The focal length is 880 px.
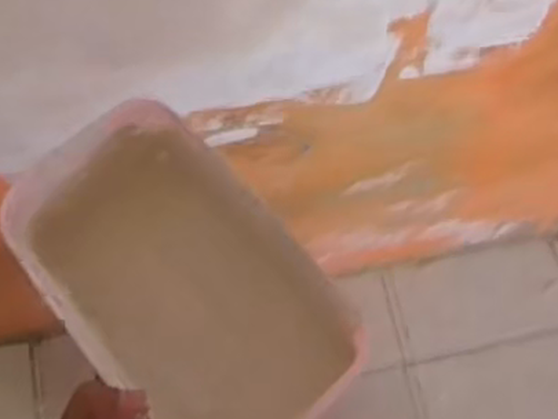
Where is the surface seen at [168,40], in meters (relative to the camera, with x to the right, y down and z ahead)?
(-0.085, -0.131, 0.675)

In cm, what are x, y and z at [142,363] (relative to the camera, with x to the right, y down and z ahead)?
(-7.3, 8.1, 48.1)

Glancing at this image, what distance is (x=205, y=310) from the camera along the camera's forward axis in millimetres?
492

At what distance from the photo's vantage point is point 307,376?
0.480 m

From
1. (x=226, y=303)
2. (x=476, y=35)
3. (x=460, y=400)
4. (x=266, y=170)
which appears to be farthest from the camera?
(x=460, y=400)

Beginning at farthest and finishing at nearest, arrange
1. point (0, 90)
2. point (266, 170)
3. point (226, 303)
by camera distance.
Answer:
1. point (266, 170)
2. point (0, 90)
3. point (226, 303)

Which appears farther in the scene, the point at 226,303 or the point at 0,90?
the point at 0,90

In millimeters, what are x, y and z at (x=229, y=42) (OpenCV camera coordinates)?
(-40, -134, 694)

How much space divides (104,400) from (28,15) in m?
0.319

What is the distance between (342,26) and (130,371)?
0.356 m

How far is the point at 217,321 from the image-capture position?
0.490 meters

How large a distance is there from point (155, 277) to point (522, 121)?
66.3 centimetres

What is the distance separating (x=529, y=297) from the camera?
4.976 feet

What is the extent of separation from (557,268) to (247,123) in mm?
855

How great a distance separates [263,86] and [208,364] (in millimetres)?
358

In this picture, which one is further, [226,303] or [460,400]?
[460,400]

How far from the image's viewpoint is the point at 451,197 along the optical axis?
126.2 cm

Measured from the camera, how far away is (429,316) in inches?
58.77

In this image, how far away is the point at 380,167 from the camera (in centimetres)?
107.1

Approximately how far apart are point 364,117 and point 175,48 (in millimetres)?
298

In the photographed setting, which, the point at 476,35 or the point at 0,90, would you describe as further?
the point at 476,35

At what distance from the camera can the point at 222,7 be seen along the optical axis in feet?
2.118

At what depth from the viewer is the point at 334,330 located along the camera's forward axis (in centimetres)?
48.3
